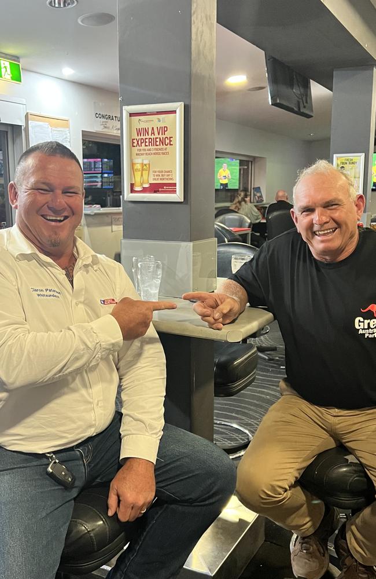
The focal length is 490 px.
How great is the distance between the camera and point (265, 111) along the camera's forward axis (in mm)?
8688

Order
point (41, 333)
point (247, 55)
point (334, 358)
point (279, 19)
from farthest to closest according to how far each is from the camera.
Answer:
1. point (247, 55)
2. point (279, 19)
3. point (334, 358)
4. point (41, 333)

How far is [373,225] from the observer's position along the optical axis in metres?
4.36

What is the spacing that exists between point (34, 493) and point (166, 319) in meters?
0.61

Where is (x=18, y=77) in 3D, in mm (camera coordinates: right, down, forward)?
(-1482, -1857, 4305)

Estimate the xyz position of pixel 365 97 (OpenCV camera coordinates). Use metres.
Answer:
(1.65, -1.78, 4.57)

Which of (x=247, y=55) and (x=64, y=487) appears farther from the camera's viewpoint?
(x=247, y=55)

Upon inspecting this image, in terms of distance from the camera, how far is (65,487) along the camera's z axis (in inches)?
46.8

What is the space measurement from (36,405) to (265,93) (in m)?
6.84

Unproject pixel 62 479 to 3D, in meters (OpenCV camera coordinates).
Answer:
(-0.30, 0.46, 1.18)

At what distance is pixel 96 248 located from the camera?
4.09 meters

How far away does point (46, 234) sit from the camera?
4.50 ft

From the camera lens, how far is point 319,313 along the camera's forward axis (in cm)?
161

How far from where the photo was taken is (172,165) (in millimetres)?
1797

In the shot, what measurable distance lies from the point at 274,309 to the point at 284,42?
2.75 m

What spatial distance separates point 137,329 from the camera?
132 cm

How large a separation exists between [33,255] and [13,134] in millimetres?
2841

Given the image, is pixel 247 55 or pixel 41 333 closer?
pixel 41 333

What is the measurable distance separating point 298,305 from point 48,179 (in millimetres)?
887

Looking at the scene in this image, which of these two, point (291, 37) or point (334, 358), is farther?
point (291, 37)

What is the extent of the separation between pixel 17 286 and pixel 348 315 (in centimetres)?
101

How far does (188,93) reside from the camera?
5.67 feet

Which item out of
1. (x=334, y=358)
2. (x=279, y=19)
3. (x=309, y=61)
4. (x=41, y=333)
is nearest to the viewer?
(x=41, y=333)
